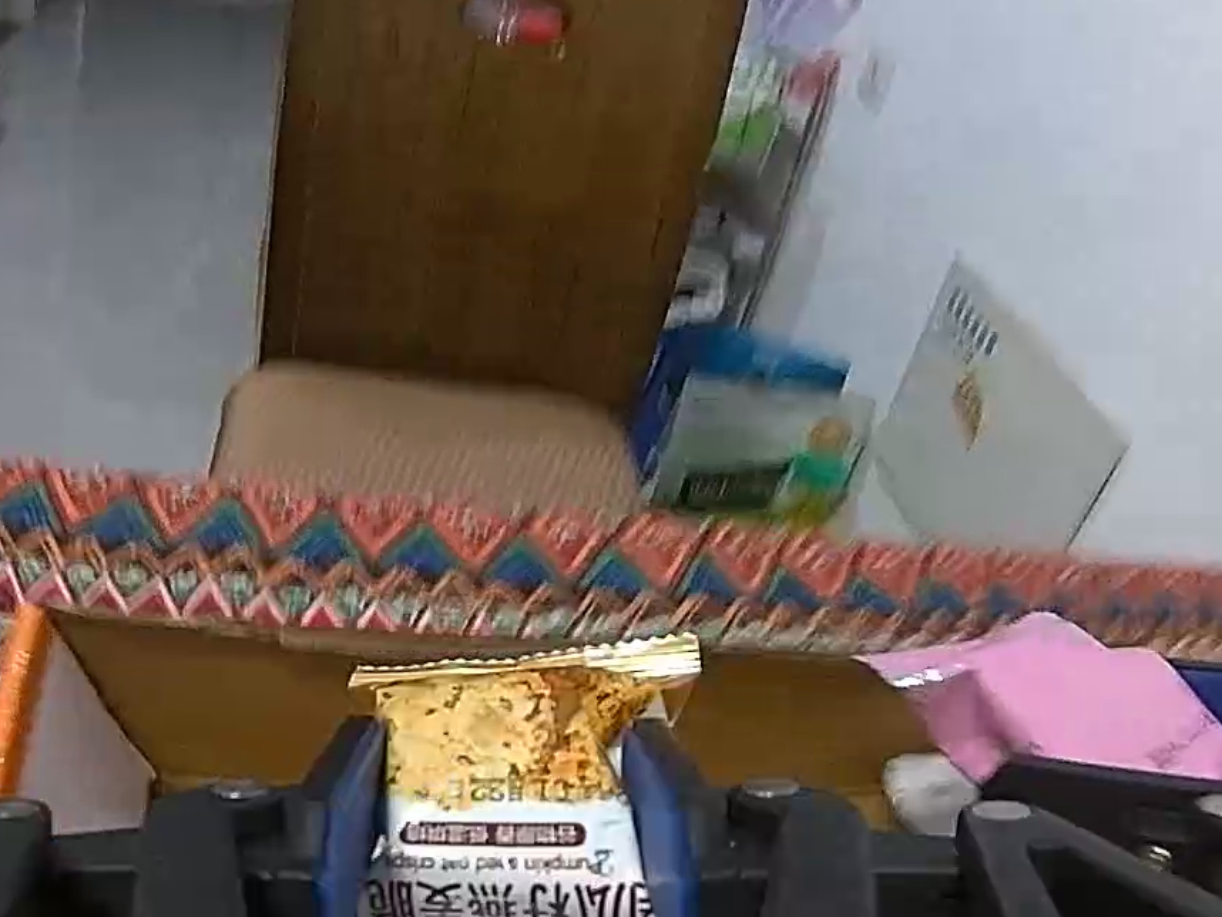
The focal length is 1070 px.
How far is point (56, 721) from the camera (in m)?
0.213
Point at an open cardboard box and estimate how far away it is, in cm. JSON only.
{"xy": [177, 689], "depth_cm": 24.3}
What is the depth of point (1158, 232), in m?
0.927
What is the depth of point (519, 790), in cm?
13.3
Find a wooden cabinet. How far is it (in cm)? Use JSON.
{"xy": [504, 160], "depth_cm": 87.4}
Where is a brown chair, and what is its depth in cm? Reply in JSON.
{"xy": [433, 430], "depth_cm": 89.7}
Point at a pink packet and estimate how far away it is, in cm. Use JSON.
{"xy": [1060, 704], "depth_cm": 16.6}
